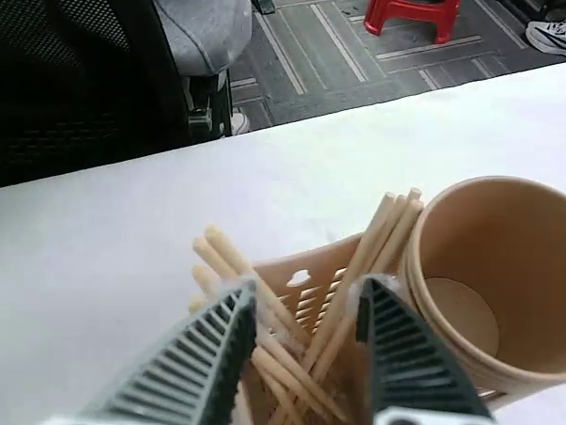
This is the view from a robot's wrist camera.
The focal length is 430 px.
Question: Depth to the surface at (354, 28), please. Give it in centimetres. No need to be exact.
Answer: 172 centimetres.

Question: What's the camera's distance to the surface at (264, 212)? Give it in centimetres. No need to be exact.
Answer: 35 centimetres.

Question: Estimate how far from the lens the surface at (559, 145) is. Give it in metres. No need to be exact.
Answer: 0.44 metres.

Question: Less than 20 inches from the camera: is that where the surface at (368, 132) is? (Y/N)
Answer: Y.

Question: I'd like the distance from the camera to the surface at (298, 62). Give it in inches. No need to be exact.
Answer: 63 inches.

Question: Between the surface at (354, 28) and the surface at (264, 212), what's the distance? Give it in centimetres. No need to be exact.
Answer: 158 centimetres.

